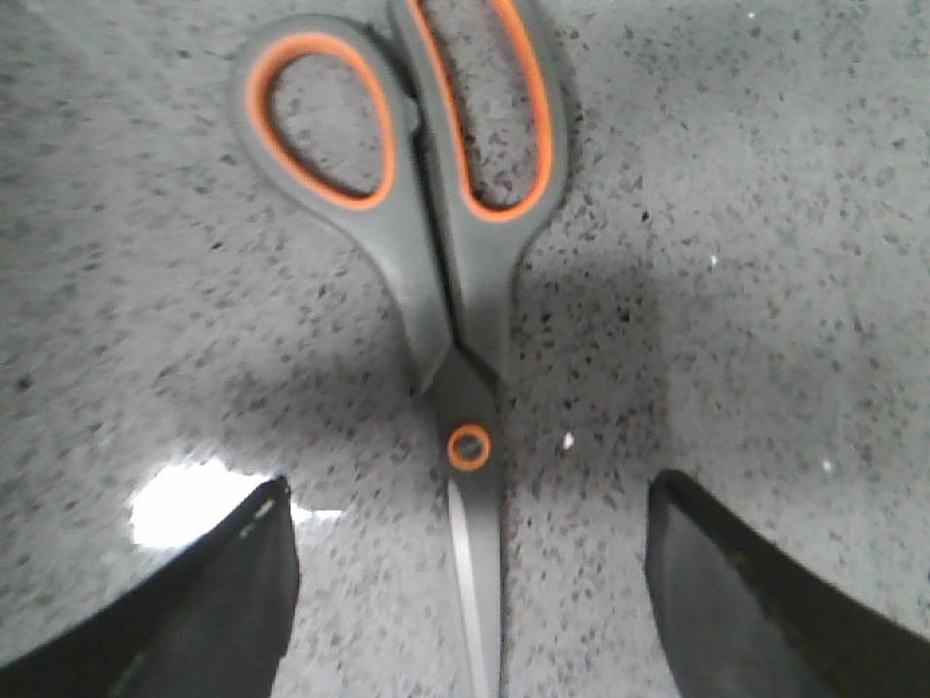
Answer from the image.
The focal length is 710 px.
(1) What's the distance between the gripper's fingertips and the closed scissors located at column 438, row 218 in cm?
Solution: 8.4
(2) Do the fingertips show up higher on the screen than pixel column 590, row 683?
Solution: yes
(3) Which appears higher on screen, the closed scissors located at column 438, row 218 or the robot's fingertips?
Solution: the closed scissors located at column 438, row 218
